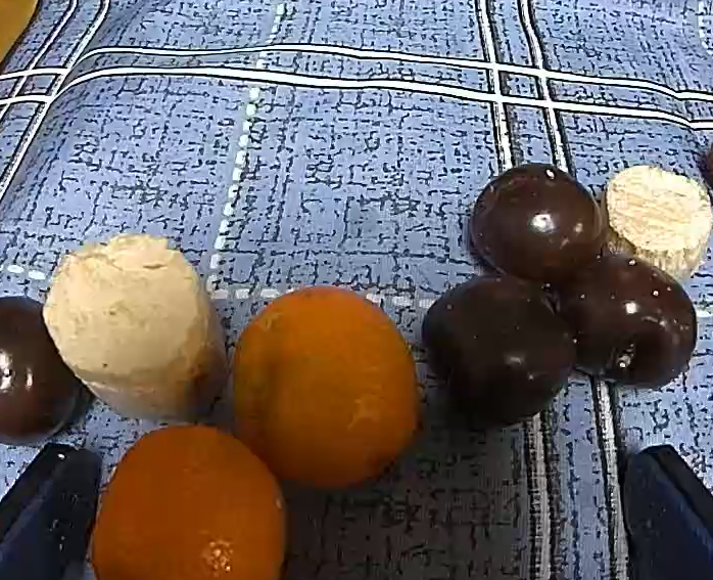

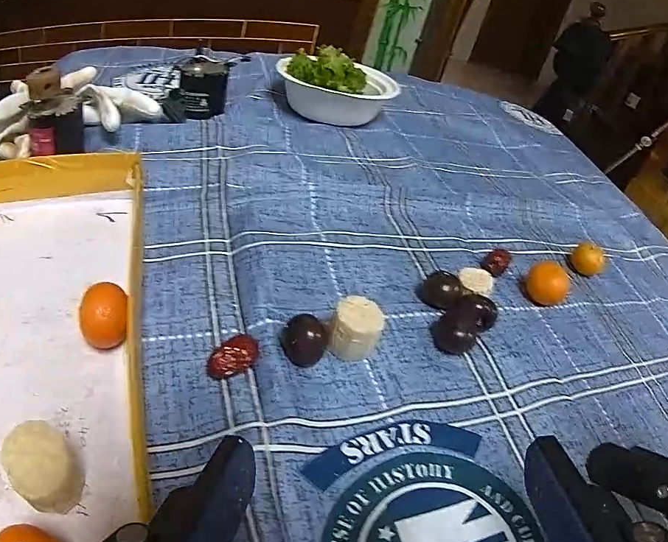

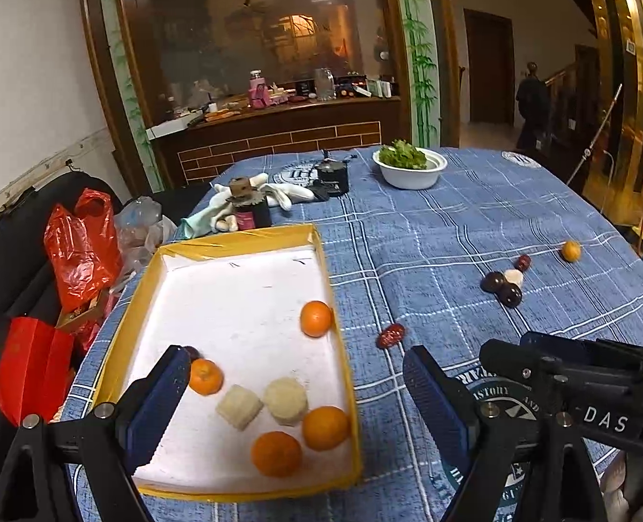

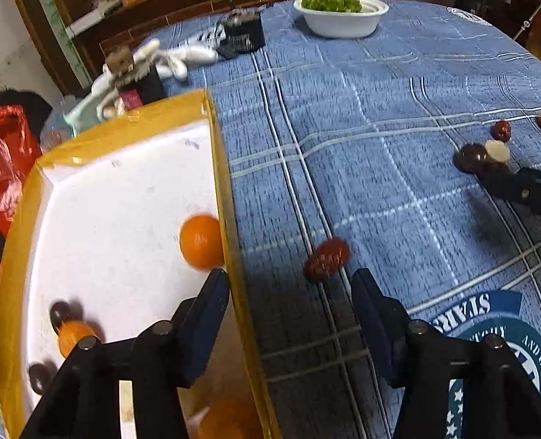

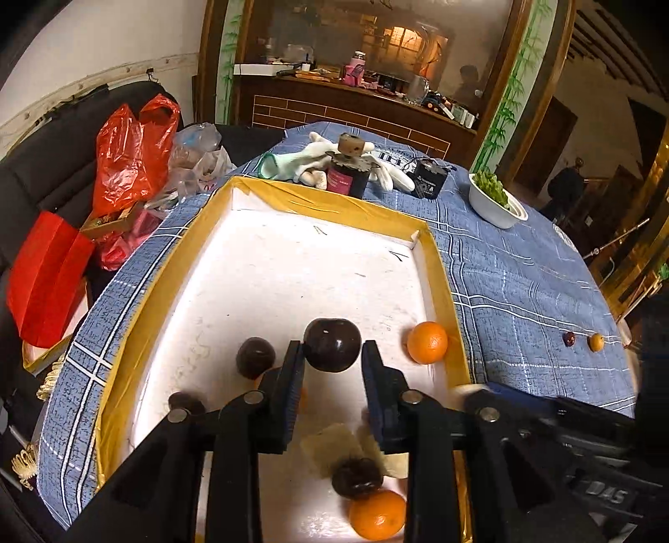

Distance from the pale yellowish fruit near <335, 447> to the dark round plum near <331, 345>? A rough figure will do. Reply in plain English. Measured point to point, the dark round plum near <331, 345> and the pale yellowish fruit near <335, 447> are 7 cm apart.
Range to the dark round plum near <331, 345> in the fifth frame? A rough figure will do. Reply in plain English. The dark round plum near <331, 345> in the fifth frame lies at roughly 12 cm from the camera.
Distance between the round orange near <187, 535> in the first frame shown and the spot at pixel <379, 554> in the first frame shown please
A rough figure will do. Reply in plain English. Measured point to point, the round orange near <187, 535> in the first frame shown and the spot at pixel <379, 554> in the first frame shown are 4 cm apart.
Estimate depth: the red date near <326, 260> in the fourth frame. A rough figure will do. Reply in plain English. Measured from the camera, the red date near <326, 260> in the fourth frame is 15 cm away.
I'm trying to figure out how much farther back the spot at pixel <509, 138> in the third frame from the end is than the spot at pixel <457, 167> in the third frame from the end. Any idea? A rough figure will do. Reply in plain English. The spot at pixel <509, 138> in the third frame from the end sits deeper in the scene than the spot at pixel <457, 167> in the third frame from the end, by 264 cm.
